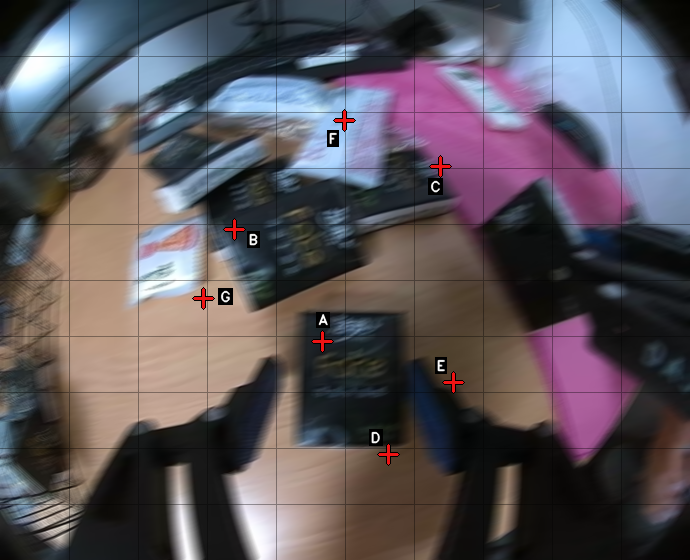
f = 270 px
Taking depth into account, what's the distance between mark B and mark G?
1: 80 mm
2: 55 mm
2: 55 mm
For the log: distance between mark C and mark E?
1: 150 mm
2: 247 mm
1: 150 mm
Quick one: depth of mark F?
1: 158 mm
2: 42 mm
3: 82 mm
1: 158 mm
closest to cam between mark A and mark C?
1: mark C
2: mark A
2: mark A
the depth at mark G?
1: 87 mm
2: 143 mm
2: 143 mm
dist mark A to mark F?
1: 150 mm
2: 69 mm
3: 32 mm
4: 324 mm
1: 150 mm
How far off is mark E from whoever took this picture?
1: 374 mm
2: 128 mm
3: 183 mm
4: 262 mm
2: 128 mm
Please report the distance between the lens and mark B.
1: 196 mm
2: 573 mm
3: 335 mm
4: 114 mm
4: 114 mm
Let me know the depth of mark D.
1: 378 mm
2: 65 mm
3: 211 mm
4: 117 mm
4: 117 mm
